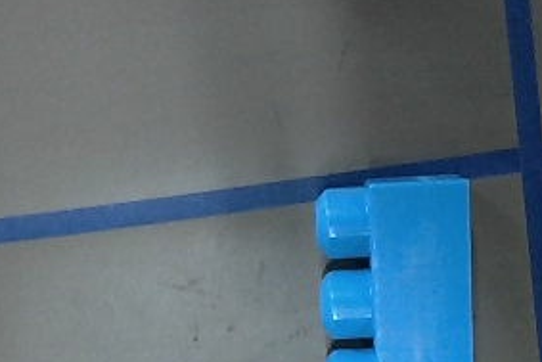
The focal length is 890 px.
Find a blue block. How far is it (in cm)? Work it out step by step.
Pixel: (408, 226)
Edge pixels: (321, 306), (473, 300)
Span in pixels = √((473 - 321)² + (306 - 300)²) = 152 px
Actual span ≈ 5.8 cm
Distance from the camera = focal length × actual span / span in pixels = 890 × 5.8 / 152 = 34.0 cm
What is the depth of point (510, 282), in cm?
36.9
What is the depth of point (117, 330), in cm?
36.5
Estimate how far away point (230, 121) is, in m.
0.352
